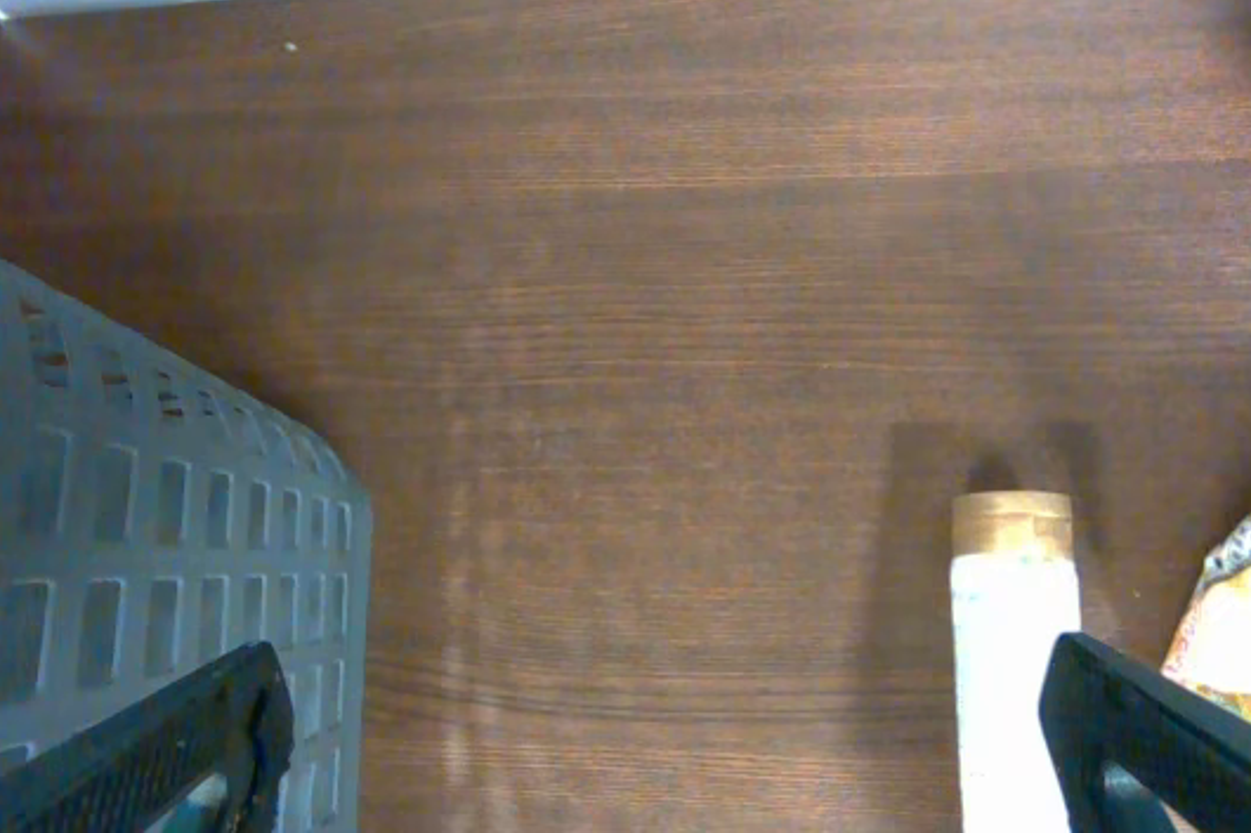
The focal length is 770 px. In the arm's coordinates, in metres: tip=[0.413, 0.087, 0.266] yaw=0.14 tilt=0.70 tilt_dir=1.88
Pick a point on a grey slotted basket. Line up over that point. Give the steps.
Grey slotted basket: at (145, 522)
Spot straight below the gripper: (750, 615)
Offset right in the picture ≈ -0.167 m
Offset up in the picture ≈ 0.029 m
Picture right, in the arm's axes = (cos(yaw), sin(yaw)) = (cos(0.14), sin(0.14)) = (0.990, 0.140)
Picture up, in the arm's axes = (-sin(yaw), cos(yaw)) = (-0.140, 0.990)
Move = offset right × picture right + offset up × picture up = -0.167 × (0.990, 0.140) + 0.029 × (-0.140, 0.990) = (-0.169, 0.005) m
New position = tip + move = (0.413, 0.087) + (-0.169, 0.005) = (0.244, 0.092) m
Length of the move = √((-0.169)² + 0.005²) = 0.169 m
Lined up before moving (within 0.02 m)? 0.169 ≥ 0.02, so no
